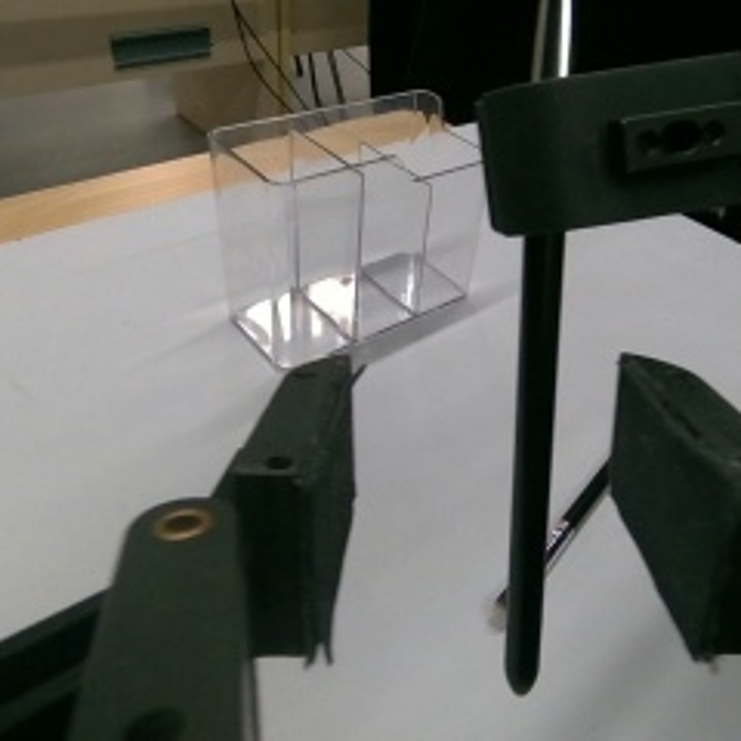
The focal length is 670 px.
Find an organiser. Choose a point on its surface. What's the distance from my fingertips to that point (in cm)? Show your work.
Where the fingertips would meet: pixel (474, 415), depth ≈ 11.4 cm
Organiser: pixel (350, 233), depth ≈ 30.4 cm
Ahead = object depth - fingertip depth = 30.4 - 11.4 = 19.0 cm
Right of the fingertips ≈ -4.0 cm
Down from the fingertips ≈ -7.0 cm
Distance = √(ahead² + right² + down²) = √(19.0² + (-4.0)² + (-7.0)²) = 20.6 cm
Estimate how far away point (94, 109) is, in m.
2.023
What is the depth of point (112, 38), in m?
1.343
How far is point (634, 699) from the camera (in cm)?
22.5
